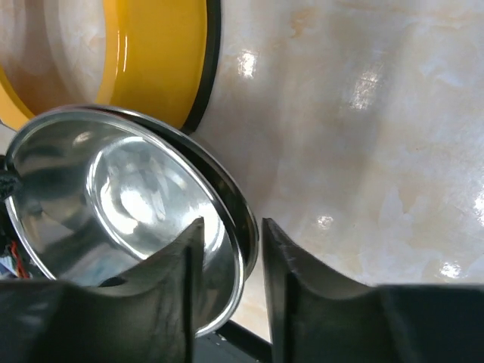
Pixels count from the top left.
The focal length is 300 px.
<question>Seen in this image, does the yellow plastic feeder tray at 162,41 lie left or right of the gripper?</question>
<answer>left</answer>
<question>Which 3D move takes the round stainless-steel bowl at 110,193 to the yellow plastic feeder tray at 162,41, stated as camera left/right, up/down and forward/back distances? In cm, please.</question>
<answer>right by 3.9 cm, up by 8.2 cm, back by 2.6 cm</answer>
